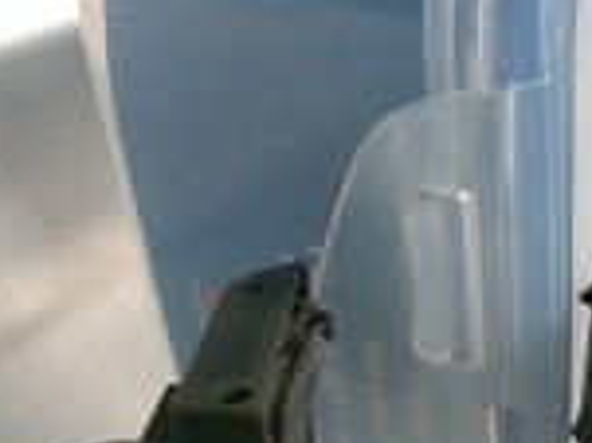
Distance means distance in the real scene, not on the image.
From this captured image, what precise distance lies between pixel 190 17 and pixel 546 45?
0.048 metres

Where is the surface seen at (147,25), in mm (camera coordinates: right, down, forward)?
(-20, -26, 120)

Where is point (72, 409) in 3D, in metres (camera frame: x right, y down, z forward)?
(-0.041, 0.035, 0.159)

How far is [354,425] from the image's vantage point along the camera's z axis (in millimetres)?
127

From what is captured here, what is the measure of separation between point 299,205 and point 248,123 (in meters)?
0.013

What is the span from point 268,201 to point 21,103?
90 millimetres

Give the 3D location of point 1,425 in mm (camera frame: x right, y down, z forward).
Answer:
(-51, 36, 151)

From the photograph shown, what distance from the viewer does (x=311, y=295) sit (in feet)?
0.382

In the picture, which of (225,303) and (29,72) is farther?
(29,72)

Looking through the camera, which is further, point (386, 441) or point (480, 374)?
point (386, 441)

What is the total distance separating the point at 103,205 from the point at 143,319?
0.028 metres

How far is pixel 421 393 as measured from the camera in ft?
0.365

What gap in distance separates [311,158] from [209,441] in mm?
46

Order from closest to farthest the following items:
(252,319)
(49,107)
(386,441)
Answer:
(252,319) → (386,441) → (49,107)

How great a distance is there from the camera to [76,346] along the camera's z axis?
0.546 feet

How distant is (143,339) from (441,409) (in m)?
0.082

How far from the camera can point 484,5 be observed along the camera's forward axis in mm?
89

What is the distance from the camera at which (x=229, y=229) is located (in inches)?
5.26

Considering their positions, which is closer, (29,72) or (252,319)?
(252,319)

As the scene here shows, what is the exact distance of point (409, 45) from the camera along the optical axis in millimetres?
95

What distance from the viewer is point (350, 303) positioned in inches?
4.49

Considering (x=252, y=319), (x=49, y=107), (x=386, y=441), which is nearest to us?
(x=252, y=319)

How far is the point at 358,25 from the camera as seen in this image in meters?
0.098
